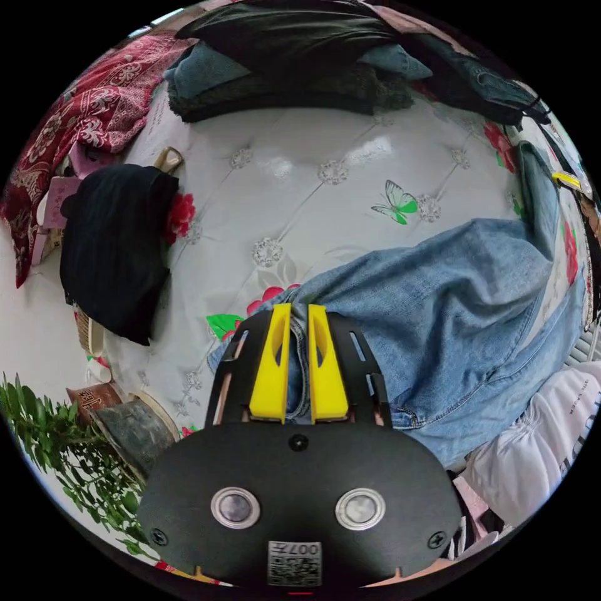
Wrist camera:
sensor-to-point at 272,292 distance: 193 millimeters
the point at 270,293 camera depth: 193 millimeters
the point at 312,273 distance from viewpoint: 185 millimeters
